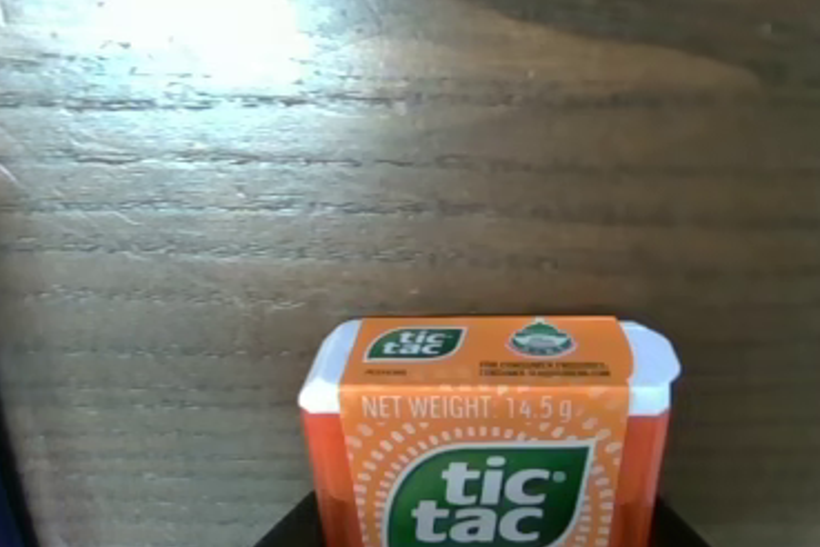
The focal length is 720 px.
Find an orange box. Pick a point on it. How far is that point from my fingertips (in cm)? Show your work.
Where the fingertips would meet: at (473, 535), depth ≈ 9.6 cm
Orange box: at (490, 419), depth ≈ 7.2 cm
Ahead = object depth - fingertip depth = 7.2 - 9.6 = -2.4 cm
Right of the fingertips ≈ 0.2 cm
Down from the fingertips ≈ -2.1 cm
Total distance = sqrt(ahead^2 + right^2 + down^2) = sqrt((-2.4)^2 + 0.2^2 + (-2.1)^2) = 3.2 cm
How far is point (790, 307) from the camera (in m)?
0.088
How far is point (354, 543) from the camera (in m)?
0.078
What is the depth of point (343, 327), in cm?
8.3
